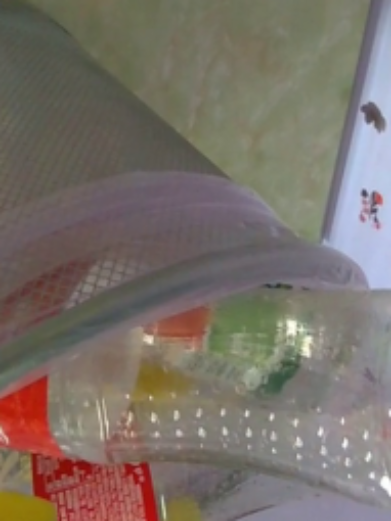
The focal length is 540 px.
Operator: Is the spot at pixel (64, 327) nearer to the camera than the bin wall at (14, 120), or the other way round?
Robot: The spot at pixel (64, 327)
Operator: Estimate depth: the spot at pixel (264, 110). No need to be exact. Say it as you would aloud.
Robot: Five hundred fifty-one millimetres
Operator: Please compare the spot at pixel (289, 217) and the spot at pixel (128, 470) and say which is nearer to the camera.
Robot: The spot at pixel (128, 470)
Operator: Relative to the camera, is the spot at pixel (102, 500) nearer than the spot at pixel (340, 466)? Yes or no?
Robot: No
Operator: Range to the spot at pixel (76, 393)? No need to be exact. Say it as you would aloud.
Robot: One hundred fifty-eight millimetres
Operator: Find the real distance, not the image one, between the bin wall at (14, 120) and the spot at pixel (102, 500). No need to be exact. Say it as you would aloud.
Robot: One hundred fifty-six millimetres
